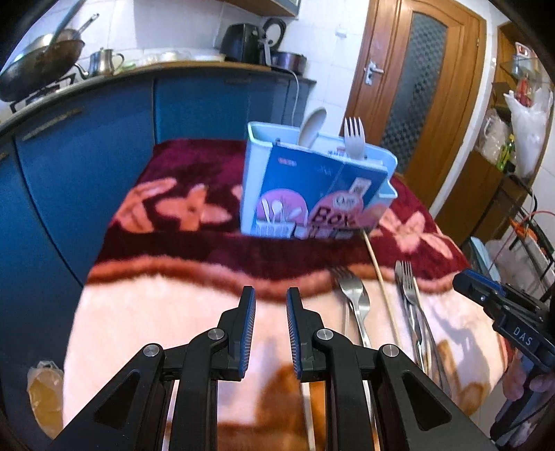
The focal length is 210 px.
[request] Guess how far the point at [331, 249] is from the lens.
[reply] 246 millimeters.
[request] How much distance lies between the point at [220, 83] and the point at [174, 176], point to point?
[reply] 505 millimeters.
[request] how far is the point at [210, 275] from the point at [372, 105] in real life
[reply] 1488 millimeters.
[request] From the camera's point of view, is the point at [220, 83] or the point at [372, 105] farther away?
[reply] The point at [372, 105].
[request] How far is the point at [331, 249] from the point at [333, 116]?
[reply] 1433 millimeters.
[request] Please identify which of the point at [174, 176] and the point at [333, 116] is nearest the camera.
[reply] The point at [174, 176].
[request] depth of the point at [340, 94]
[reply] 1193 millimeters.
